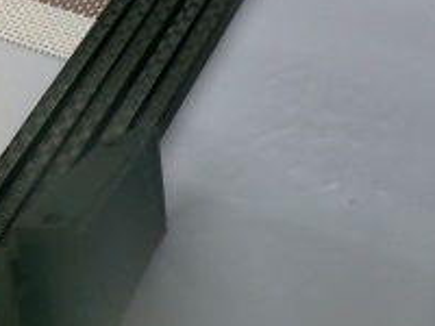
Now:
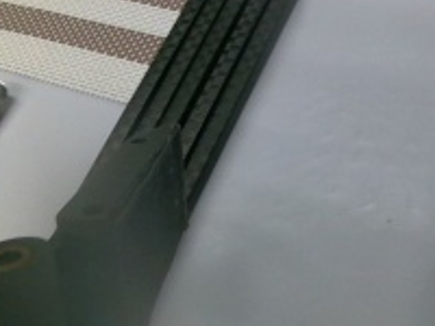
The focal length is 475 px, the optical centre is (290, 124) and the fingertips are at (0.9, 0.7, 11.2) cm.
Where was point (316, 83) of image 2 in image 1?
[282, 50]
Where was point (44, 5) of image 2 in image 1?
out of view
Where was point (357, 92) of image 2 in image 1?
[327, 63]
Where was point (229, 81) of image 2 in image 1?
[186, 41]
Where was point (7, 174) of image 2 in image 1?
out of view
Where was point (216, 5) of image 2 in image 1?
out of view
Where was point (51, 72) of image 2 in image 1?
out of view
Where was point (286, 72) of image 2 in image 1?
[250, 36]
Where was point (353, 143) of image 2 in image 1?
[321, 117]
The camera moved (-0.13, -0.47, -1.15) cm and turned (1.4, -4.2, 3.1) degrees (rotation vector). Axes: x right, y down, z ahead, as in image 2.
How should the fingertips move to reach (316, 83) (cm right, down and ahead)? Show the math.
In image 1: (282, 50)
Lens distortion: small
With the camera's turn undone = (282, 50) rotated by (-1.4, 4.2, -3.1) degrees = (313, 61)
Disparity in y = 61 - 83 = -22 px
Pixels from centre = 61 - 124 = -63 px
Depth = (focal length × move down - pixels from centre × move ahead) / disparity = (475 × (-0.47) - (-63) × (-1.15)) / (-22) = (-223.25 - 72.45) / (-22) = -295.7 / (-22) = 13.4 cm
Right of the camera = (x - centre x) × depth / focal length = (316 - 290) × 13.4 / 475 = 0.7 cm
Down from the camera = (y - centre y) × depth / focal length = (83 - 124) × 13.4 / 475 = -1.2 cm
Offset = (right, down, depth) - fingertips = (0.7, -1.2, 13.4) - (0.9, 0.7, 11.2) = (-0.2, -1.9, 2.2) cm
Would the fingertips close on that exact spot? no
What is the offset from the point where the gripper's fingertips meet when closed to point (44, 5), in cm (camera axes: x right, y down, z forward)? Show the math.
In image 1: out of view, so can't triangulate
Estimated depth ≈ 16.4 cm
Right of the camera = (x - centre x) × depth / focal length = (44 - 290) × 16.4 / 475 = -8.5 cm
Down from the camera = (y - centre y) × depth / focal length = (5 - 124) × 16.4 / 475 = -4.1 cm
Offset = (right, down, depth) - fingertips = (-8.5, -4.1, 16.4) - (0.9, 0.7, 11.2) = (-9.4, -4.8, 5.2) cm
Would the fingertips close on that exact spot? no
